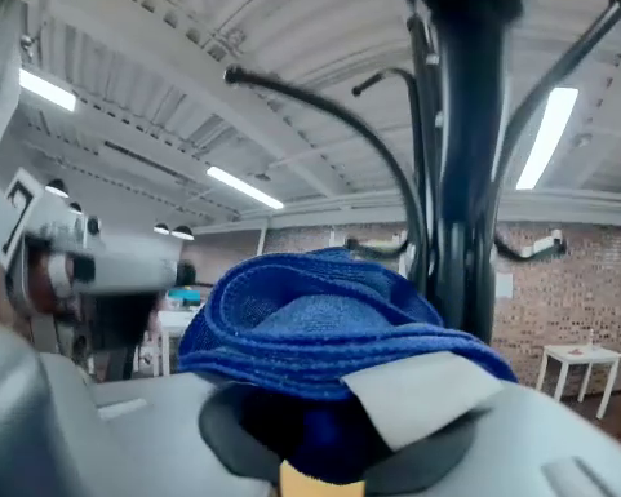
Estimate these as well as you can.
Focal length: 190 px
**Question:** Which is further into the scene, the surface at column 231, row 168 or the surface at column 235, row 107?
**Answer:** the surface at column 231, row 168

**Question:** Estimate depth: the surface at column 504, row 305. Answer in cm. A rough figure will do.
**Answer:** about 147 centimeters

**Question:** Tell me the distance between the surface at column 504, row 305 and the surface at column 231, row 168. Answer in cm. A rough figure will do.
**Answer:** about 404 centimeters

**Question:** Is the surface at column 292, row 159 further away from the camera than the surface at column 386, row 121? (yes/no)
**Answer:** yes

**Question:** Compared with the surface at column 399, row 123, is the surface at column 236, row 149 farther from the camera? (yes/no)
**Answer:** yes

